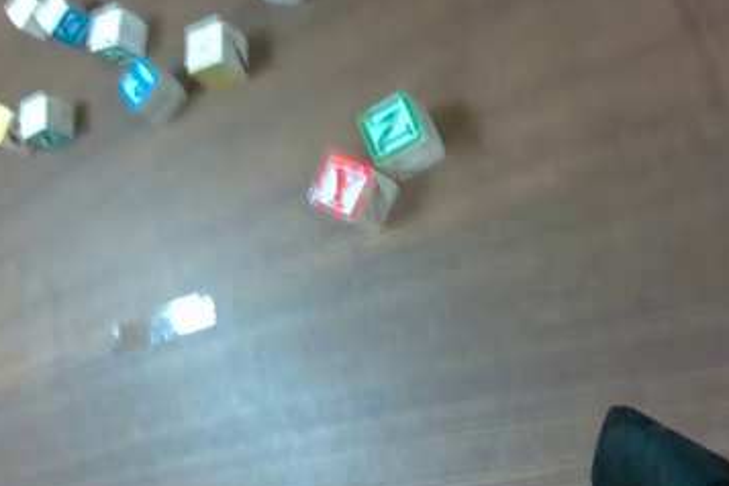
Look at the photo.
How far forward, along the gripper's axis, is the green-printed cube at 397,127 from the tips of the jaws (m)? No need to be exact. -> 0.25 m
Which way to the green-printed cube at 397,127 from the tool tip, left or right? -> Right
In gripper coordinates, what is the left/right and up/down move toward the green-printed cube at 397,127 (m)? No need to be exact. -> 0.06 m to the right and 0.04 m down
